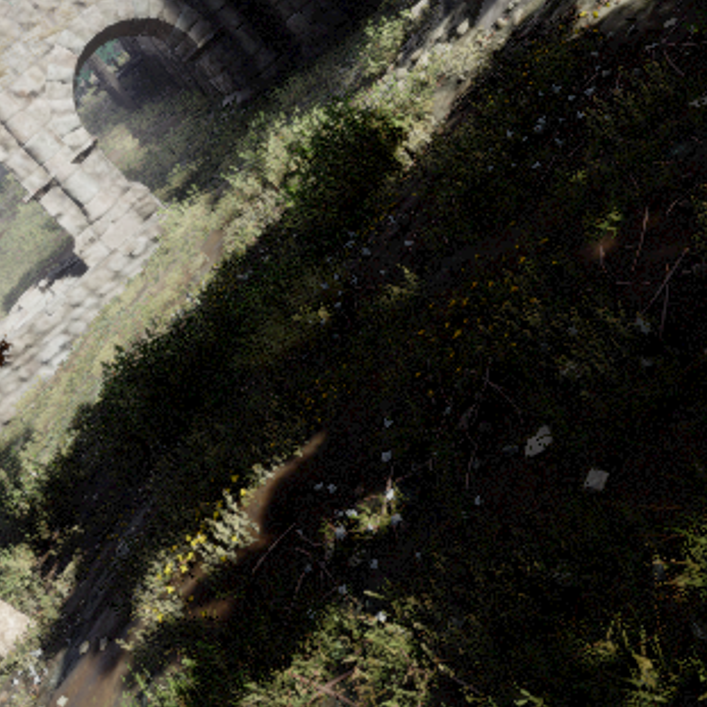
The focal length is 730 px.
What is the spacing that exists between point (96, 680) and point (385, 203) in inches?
161

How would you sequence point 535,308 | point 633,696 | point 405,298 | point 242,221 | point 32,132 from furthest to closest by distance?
point 32,132 → point 242,221 → point 405,298 → point 535,308 → point 633,696

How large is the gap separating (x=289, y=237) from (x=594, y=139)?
4.32 metres

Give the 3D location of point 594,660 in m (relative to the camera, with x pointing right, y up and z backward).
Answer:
(0.66, -0.83, -2.36)

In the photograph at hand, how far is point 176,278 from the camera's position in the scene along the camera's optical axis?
12076mm

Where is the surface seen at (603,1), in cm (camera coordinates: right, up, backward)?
(171, 245, -492)

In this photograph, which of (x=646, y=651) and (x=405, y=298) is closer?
(x=646, y=651)

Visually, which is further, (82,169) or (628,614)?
(82,169)

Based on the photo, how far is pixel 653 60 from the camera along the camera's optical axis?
13.5ft

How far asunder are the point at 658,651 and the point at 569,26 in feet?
14.9

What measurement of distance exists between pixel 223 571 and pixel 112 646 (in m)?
1.51

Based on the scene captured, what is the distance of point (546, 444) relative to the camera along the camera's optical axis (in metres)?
3.02

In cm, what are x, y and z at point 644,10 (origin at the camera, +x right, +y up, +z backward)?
(181, 217, -451)

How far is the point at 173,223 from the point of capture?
14376 mm

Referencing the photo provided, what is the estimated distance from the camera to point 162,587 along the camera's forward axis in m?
4.38

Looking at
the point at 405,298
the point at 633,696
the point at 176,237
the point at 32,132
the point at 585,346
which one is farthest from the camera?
the point at 32,132

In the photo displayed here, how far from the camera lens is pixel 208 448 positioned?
18.8 ft

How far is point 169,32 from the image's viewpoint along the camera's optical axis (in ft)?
57.1

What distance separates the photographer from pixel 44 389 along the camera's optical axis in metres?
15.9

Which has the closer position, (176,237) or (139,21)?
(176,237)

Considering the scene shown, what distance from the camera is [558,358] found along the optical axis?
3.20 metres

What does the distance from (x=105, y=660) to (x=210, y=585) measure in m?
1.39

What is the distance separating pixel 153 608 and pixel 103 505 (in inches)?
127
